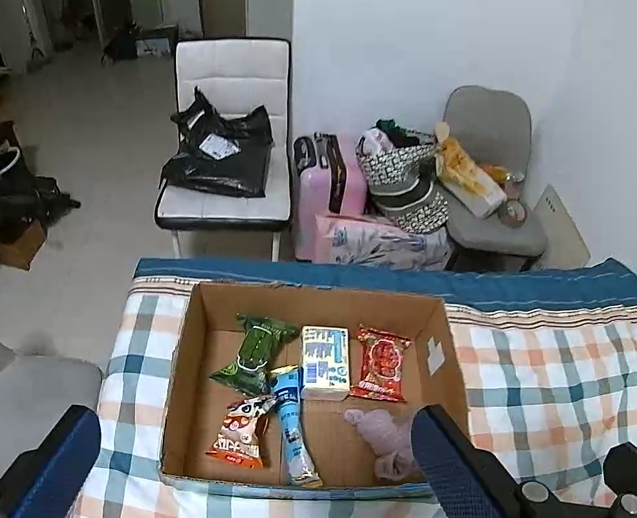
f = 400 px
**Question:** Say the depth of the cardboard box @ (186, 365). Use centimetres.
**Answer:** 43.8

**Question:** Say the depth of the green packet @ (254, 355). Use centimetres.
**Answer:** 48.0

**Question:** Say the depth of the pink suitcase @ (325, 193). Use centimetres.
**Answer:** 127.1

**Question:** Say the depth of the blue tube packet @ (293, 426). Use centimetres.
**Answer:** 44.7

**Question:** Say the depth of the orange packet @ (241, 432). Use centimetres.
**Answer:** 40.6

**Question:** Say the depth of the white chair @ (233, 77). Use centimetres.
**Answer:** 122.2

